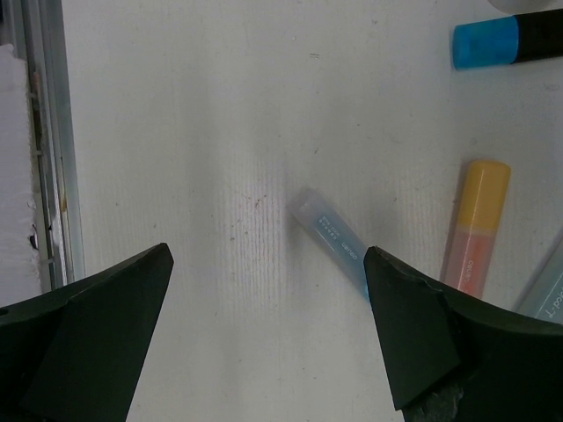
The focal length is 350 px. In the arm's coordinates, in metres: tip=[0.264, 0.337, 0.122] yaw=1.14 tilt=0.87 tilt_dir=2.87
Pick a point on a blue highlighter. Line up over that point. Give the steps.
Blue highlighter: pixel (311, 210)
Going straight down, the gripper lands at: (298, 234)
Offset right in the picture: about 0.010 m
Offset up in the picture: about 0.018 m
Picture right, in the arm's axes = (cos(yaw), sin(yaw)) = (cos(1.14), sin(1.14)) = (0.418, 0.909)
Picture up, in the arm's axes = (-sin(yaw), cos(yaw)) = (-0.909, 0.418)
Move = offset right * picture right + offset up * picture up = 0.010 * (0.418, 0.909) + 0.018 * (-0.909, 0.418) = (-0.012, 0.017) m
Target = tip + move = (0.264, 0.337) + (-0.012, 0.017) = (0.252, 0.354) m
Length of the move = sqrt((-0.012)^2 + 0.017^2) = 0.021 m
Lined up to begin with (within 0.02 m)? 0.021 >= 0.02, so no
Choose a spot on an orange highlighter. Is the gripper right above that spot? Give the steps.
Orange highlighter: pixel (487, 178)
Going straight down, the gripper lands at: (298, 234)
Offset right in the picture: about 0.119 m
Offset up in the picture: about 0.039 m
Picture right, in the arm's axes = (cos(yaw), sin(yaw)) = (cos(1.14), sin(1.14)) = (0.418, 0.909)
Picture up, in the arm's axes = (-sin(yaw), cos(yaw)) = (-0.909, 0.418)
Move = offset right * picture right + offset up * picture up = 0.119 * (0.418, 0.909) + 0.039 * (-0.909, 0.418) = (0.014, 0.124) m
Target = tip + move = (0.264, 0.337) + (0.014, 0.124) = (0.278, 0.461) m
Length of the move = sqrt(0.014^2 + 0.124^2) = 0.125 m
Lined up (within 0.02 m)? 0.125 >= 0.02, so no
